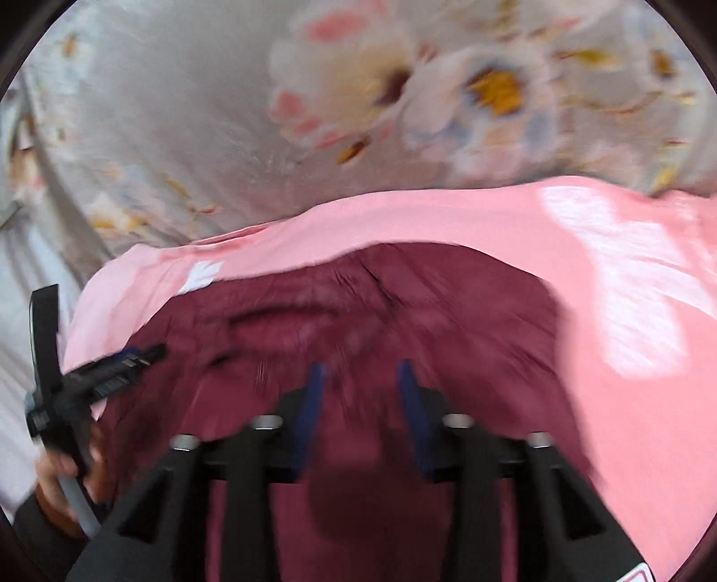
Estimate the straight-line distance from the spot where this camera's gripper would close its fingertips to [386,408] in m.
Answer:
0.057

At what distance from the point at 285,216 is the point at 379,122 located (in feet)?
0.699

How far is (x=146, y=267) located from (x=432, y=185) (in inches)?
21.52

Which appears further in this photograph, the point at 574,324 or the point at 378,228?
the point at 378,228

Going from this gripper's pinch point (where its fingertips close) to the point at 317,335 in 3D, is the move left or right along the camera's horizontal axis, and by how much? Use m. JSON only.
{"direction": "left", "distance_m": 0.037}

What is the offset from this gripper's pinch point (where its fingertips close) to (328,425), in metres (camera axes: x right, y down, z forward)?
(-0.022, 0.049, 0.047)

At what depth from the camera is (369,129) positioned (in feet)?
0.917

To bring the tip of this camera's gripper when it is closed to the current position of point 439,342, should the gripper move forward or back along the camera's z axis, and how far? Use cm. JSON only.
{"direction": "forward", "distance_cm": 5.5}

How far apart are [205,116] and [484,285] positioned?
14.20 inches

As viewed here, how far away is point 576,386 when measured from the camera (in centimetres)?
15.2

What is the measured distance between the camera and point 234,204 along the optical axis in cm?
38.7

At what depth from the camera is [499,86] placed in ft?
0.687

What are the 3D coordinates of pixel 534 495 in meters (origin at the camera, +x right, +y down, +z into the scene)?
(0.045, 0.050, 0.047)

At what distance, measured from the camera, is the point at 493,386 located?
0.152 metres

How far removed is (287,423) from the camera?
0.079m

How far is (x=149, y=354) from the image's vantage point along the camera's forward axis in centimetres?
20.8

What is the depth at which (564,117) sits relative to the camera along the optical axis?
21.6cm

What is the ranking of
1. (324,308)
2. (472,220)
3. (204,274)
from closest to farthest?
(324,308) < (472,220) < (204,274)

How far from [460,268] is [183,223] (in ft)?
1.545

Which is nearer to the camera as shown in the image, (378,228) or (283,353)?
(283,353)

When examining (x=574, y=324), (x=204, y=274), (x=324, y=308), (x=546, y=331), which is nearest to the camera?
(x=546, y=331)

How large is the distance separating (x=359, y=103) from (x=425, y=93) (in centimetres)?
7.4

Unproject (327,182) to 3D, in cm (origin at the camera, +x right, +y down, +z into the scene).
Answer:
(-4.4, -16.2, 35.4)

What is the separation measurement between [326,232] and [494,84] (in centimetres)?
28.1

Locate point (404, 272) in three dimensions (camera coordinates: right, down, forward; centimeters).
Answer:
(3.7, -2.3, 22.7)

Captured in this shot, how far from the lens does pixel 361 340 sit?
0.699 ft

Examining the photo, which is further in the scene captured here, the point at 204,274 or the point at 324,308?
the point at 204,274
